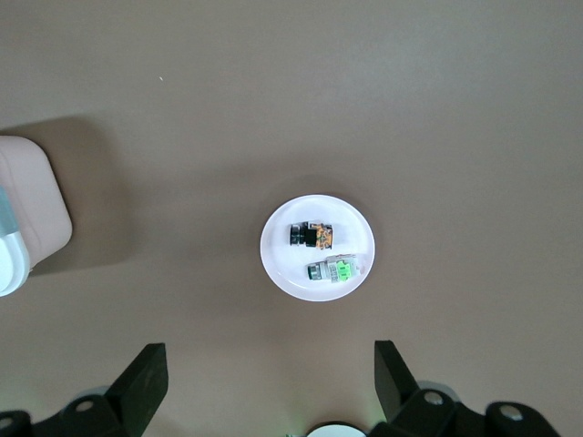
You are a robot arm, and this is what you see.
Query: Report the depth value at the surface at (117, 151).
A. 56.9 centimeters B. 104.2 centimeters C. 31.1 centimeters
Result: A. 56.9 centimeters
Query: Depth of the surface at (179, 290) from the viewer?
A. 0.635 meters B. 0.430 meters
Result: A. 0.635 meters
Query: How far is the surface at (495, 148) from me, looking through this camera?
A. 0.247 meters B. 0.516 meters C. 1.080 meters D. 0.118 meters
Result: B. 0.516 meters
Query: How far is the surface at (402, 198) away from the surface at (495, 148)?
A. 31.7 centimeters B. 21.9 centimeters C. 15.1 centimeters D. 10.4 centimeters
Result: C. 15.1 centimeters
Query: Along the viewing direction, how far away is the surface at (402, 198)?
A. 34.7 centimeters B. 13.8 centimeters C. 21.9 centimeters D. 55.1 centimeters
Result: D. 55.1 centimeters
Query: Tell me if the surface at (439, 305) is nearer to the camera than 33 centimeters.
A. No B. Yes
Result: A. No
